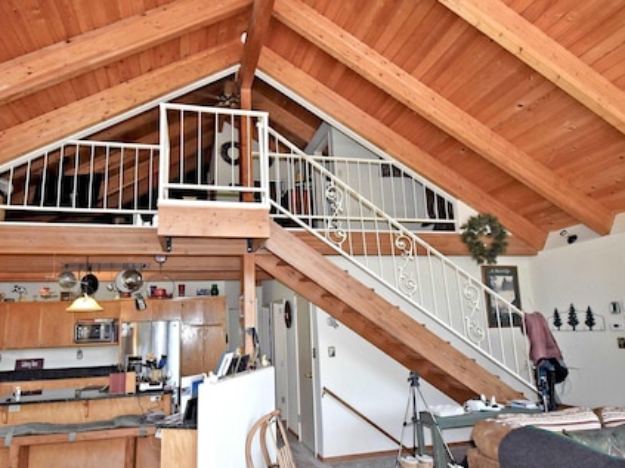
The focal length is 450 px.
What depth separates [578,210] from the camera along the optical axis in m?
5.18

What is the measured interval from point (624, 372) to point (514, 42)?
3762mm

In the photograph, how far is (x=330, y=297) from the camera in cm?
476

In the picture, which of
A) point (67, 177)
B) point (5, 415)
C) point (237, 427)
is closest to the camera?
point (237, 427)

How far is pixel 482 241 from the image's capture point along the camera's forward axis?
5.79 m

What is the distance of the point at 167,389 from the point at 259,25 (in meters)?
4.12

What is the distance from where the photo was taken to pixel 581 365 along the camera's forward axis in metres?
5.48

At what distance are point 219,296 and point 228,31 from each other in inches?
178

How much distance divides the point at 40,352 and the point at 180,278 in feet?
8.42

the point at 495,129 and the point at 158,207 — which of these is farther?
the point at 495,129

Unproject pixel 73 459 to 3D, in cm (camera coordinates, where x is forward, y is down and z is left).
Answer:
(449, 239, 253)

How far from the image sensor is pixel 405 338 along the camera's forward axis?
4.35 meters

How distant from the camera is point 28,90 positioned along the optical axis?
3.56 meters

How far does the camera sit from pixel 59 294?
7.24m

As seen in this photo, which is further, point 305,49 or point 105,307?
point 105,307

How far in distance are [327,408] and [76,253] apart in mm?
3318

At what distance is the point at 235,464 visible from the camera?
3.03 meters

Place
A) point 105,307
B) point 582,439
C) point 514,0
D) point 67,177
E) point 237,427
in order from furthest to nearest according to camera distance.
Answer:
point 105,307 > point 67,177 > point 514,0 > point 237,427 > point 582,439

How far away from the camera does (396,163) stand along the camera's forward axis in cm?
600

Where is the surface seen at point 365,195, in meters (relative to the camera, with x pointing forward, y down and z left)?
(6.57, -0.54, -0.76)

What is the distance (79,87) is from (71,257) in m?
2.12

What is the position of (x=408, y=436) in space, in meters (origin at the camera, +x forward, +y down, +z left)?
(5.55, 2.54, -1.19)

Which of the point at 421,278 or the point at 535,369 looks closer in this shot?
the point at 535,369
